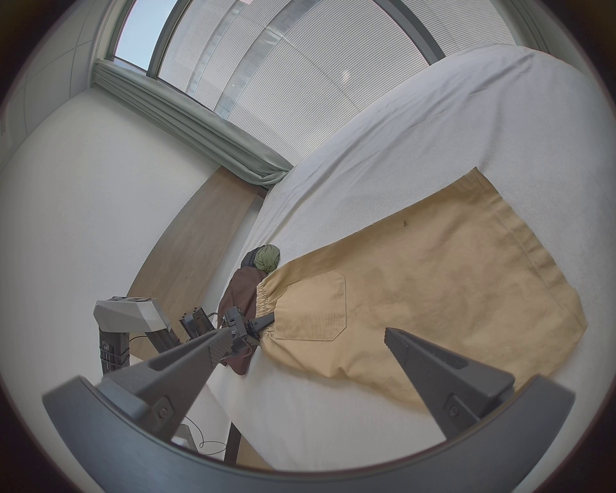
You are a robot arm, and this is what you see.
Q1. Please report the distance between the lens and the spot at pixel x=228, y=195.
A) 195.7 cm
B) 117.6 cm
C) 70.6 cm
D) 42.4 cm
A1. B

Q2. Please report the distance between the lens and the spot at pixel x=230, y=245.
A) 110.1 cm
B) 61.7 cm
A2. A

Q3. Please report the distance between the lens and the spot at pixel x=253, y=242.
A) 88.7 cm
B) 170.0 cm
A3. A

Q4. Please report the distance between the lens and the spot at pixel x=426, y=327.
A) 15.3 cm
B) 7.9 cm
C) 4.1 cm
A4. A

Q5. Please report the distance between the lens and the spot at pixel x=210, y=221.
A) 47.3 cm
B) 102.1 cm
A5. B

